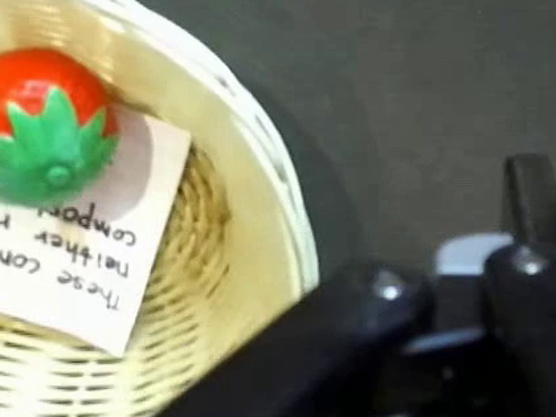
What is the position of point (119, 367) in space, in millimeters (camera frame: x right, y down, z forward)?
(-48, 49, 325)

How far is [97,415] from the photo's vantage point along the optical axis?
0.316m

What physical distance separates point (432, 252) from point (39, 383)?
13.0cm

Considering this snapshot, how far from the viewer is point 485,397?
0.127 meters

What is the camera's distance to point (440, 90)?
0.286m

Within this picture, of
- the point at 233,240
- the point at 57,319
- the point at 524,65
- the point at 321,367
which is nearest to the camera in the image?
the point at 321,367

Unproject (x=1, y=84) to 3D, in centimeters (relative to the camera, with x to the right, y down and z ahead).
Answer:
(-7.3, -3.4, 27.5)

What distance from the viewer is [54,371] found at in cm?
33.0

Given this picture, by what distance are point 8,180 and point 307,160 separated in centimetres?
8.6

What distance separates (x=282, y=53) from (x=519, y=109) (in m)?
0.074

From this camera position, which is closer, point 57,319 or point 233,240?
point 233,240

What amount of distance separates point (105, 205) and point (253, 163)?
0.072 m

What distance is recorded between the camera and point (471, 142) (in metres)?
0.289

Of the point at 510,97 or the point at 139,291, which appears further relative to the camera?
the point at 139,291

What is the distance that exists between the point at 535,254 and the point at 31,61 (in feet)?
0.625

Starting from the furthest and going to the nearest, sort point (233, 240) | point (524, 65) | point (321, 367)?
point (233, 240), point (524, 65), point (321, 367)

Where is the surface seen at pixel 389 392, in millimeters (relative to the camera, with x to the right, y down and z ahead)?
(14, 22, 120)

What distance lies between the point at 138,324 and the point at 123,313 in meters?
0.011

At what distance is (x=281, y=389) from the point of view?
0.104m

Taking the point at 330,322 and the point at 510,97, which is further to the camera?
the point at 510,97

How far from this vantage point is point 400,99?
11.46 inches

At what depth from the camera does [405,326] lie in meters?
0.118

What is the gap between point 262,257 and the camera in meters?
0.284
